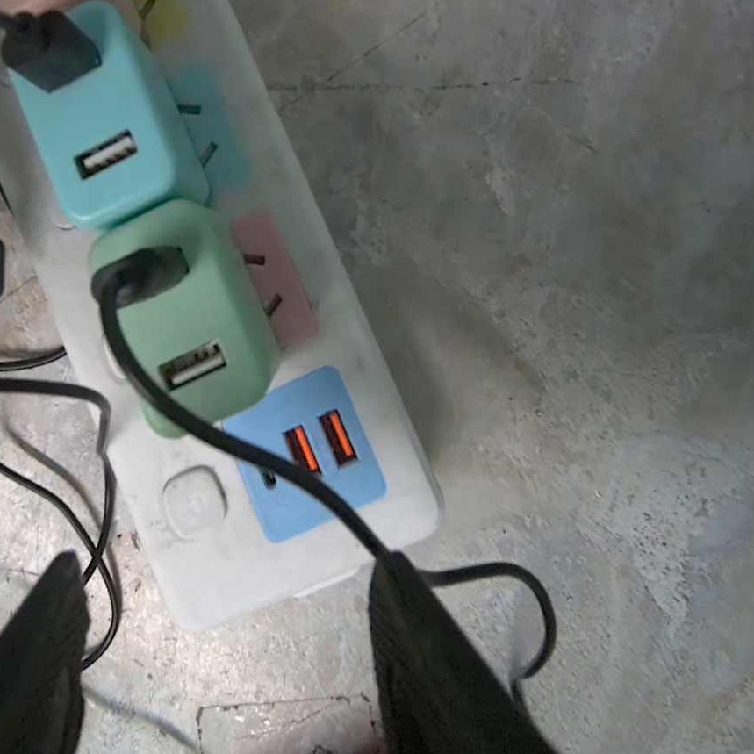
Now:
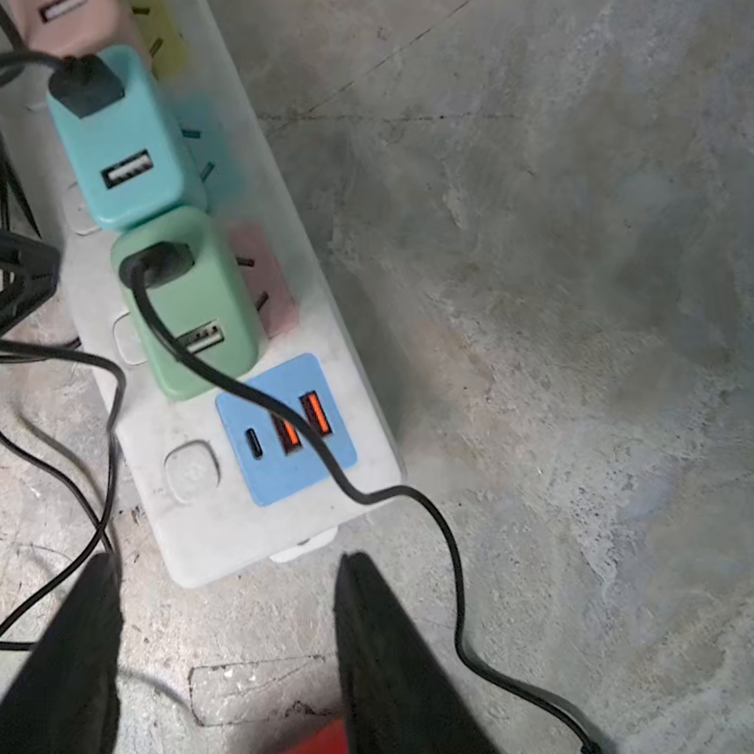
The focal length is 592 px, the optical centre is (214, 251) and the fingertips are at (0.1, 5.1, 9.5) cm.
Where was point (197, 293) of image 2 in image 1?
[190, 307]
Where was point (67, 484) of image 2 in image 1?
[58, 506]
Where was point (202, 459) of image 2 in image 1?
[205, 488]
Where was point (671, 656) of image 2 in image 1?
[751, 705]
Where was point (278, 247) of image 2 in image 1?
[293, 242]
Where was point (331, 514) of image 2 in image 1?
[354, 553]
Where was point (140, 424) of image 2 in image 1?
[134, 447]
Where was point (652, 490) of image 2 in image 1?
[731, 516]
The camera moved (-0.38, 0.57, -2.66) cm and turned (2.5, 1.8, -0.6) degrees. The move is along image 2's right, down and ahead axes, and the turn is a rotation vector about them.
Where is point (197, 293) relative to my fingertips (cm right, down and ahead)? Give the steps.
In image 1: (190, 307)
Lens distortion: small
Without the rotation = (190, 307) rotated by (-2.5, -1.8, 0.6) degrees = (170, 333)
Parallax in y = 333 - 293 = 40 px
Pixels from centre = 333 - 251 = 82 px
Depth = (focal length * move down - pixels from centre * move ahead) / parallax = (592 * 0.57 - 82 * (-2.66)) / 40 = (337.44 - (-218.12)) / 40 = 555.56 / 40 = 13.9 cm
Right of the camera = (x - centre x) * depth / focal length = (197 - 214) * 13.9 / 592 = -0.4 cm
Down from the camera = (y - centre y) * depth / focal length = (293 - 251) * 13.9 / 592 = 1.0 cm
Offset = (right, down, depth) - fingertips = (-0.4, 1.0, 13.9) - (0.1, 5.1, 9.5) = (-0.5, -4.1, 4.4) cm
Would the fingertips close on that exact spot? no
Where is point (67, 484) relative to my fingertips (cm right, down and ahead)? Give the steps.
In image 1: (58, 506)
Lens distortion: small
Without the rotation = (58, 506) rotated by (-2.5, -1.8, 0.6) degrees = (32, 538)
Parallax in y = 538 - 484 = 54 px
Pixels from centre = 538 - 251 = 287 px
Depth = (focal length * move down - pixels from centre * move ahead) / parallax = (592 * 0.57 - 287 * (-2.66)) / 54 = (337.44 - (-763.42)) / 54 = 1100.86 / 54 = 20.4 cm
Right of the camera ≈ -5.1 cm
Down from the camera ≈ 7.5 cm
Offset = (right, down, depth) - fingertips = (-5.1, 7.5, 20.4) - (0.1, 5.1, 9.5) = (-5.2, 2.4, 10.9) cm
Would the fingertips close on that exact spot? no
